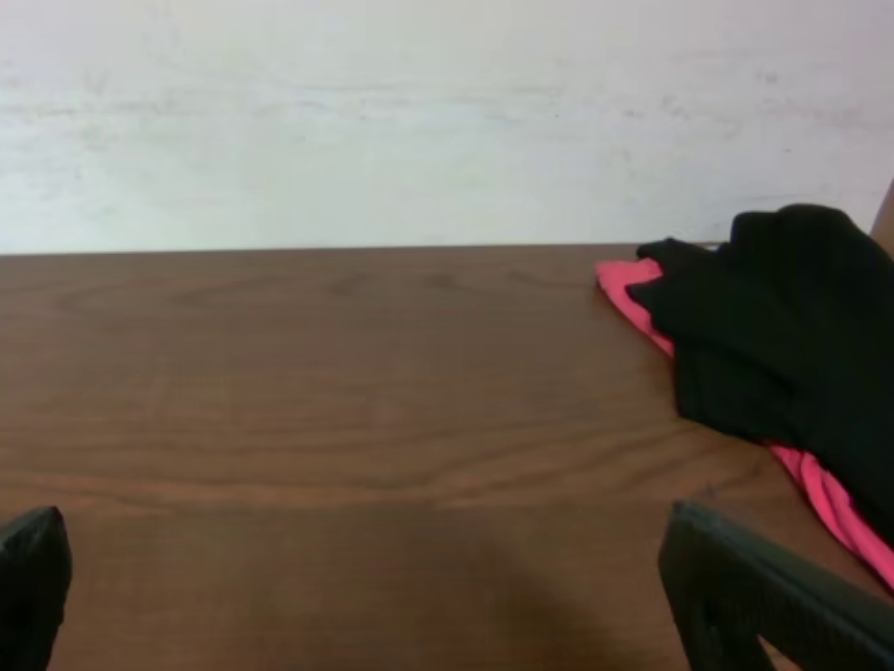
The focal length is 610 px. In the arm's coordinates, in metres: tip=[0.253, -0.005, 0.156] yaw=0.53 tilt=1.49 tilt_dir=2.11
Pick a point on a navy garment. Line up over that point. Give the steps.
Navy garment: at (818, 343)
Where the gripper would land: below the picture
Offset right in the picture ≈ 0.268 m
Offset up in the picture ≈ 0.246 m
Picture right, in the arm's axes = (cos(yaw), sin(yaw)) = (cos(0.53), sin(0.53)) = (0.863, 0.506)
Picture up, in the arm's axes = (-sin(yaw), cos(yaw)) = (-0.506, 0.863)
Move = offset right * picture right + offset up * picture up = 0.268 * (0.863, 0.506) + 0.246 * (-0.506, 0.863) = (0.107, 0.348) m
Goal = tip + move = (0.253, -0.005) + (0.107, 0.348) = (0.360, 0.343) m
Distance to move = sqrt(0.107^2 + 0.348^2) = 0.364 m
Lined up already (within 0.02 m)? 0.364 >= 0.02, so no
